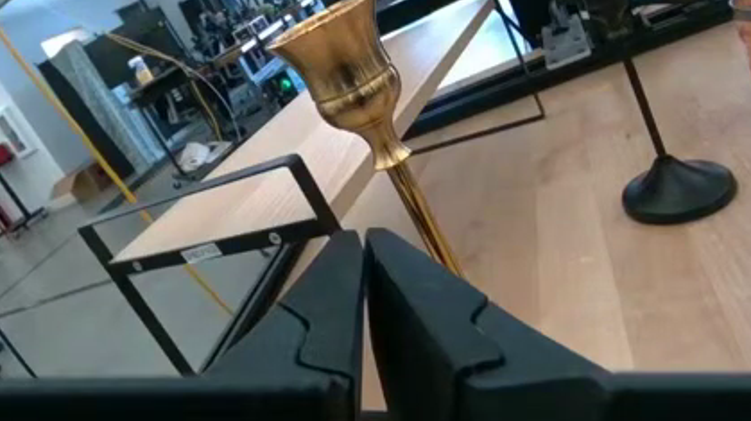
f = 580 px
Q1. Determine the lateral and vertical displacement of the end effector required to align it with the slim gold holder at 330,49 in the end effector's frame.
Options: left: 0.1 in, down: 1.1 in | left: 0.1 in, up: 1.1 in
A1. left: 0.1 in, up: 1.1 in

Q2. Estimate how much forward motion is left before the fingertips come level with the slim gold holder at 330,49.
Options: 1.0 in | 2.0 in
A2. 2.0 in

